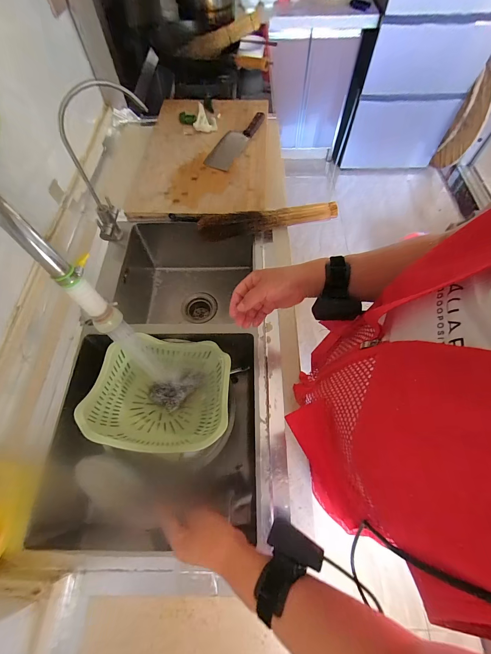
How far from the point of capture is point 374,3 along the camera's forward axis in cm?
159.3

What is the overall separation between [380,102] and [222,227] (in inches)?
82.31

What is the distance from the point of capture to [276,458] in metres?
0.502

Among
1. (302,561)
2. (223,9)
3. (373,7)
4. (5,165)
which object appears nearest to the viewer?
(302,561)

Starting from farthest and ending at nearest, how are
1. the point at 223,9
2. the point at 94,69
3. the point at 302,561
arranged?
the point at 223,9 → the point at 94,69 → the point at 302,561

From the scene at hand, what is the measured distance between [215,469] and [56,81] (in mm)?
1279

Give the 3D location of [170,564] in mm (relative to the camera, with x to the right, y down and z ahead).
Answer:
(-116, 367, 434)

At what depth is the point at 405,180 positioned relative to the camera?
2189mm

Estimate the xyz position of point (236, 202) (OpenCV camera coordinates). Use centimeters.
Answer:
(-2.4, -34.8, 78.7)

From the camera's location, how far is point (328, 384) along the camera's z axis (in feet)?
1.304

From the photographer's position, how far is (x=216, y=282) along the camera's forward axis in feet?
3.060

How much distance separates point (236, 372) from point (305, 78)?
228.6 centimetres

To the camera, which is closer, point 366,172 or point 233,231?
point 233,231

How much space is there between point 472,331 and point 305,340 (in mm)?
1349

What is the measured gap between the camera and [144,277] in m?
0.931

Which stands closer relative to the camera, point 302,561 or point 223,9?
point 302,561

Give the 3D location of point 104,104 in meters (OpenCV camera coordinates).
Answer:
(-0.495, -0.780, 0.984)

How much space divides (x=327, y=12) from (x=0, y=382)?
228.2 cm

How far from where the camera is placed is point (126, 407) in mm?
560

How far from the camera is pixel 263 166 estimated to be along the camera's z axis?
3.060ft

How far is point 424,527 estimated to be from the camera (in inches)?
7.89

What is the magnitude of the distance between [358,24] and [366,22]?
72 mm
